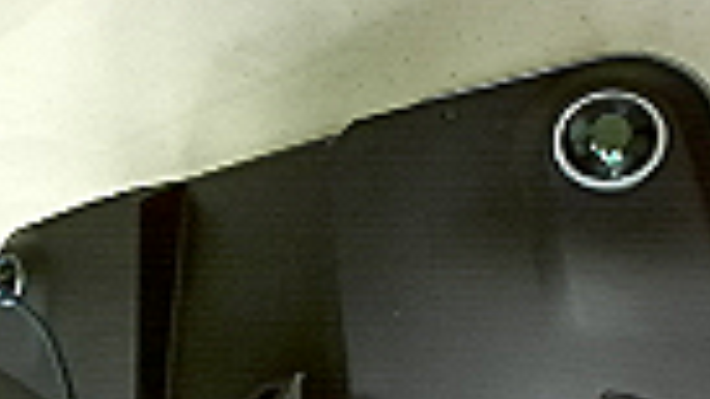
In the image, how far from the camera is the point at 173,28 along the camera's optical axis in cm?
78.5

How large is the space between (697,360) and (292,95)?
0.572 meters

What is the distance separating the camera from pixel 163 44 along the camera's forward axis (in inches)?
31.21

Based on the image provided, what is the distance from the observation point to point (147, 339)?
1.301ft

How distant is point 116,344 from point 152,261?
0.072 metres

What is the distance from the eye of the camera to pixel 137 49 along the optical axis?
81.9 centimetres

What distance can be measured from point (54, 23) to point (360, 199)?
2.973 feet

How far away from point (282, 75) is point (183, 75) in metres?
0.191

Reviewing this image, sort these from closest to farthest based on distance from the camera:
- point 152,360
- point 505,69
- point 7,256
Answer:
1. point 152,360
2. point 7,256
3. point 505,69

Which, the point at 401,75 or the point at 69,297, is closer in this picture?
the point at 69,297

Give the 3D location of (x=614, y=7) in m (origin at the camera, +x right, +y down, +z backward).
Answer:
(0.285, -0.211, -0.499)

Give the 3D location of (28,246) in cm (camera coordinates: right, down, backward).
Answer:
(-32.0, 4.6, -47.6)

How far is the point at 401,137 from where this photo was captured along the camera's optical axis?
30.2 cm

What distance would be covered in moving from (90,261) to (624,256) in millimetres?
426

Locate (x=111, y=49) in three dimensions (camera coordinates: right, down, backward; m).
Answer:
(-0.429, -0.267, -0.848)

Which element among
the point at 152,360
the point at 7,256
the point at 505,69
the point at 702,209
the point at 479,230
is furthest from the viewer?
the point at 505,69

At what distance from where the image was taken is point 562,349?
24.1 cm

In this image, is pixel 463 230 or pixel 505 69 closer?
pixel 463 230

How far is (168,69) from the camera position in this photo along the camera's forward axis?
30.90 inches

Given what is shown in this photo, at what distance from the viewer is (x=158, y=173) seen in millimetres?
785

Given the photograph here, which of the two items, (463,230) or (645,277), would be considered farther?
(463,230)

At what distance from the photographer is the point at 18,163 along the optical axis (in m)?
0.950

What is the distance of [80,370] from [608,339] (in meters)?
0.414
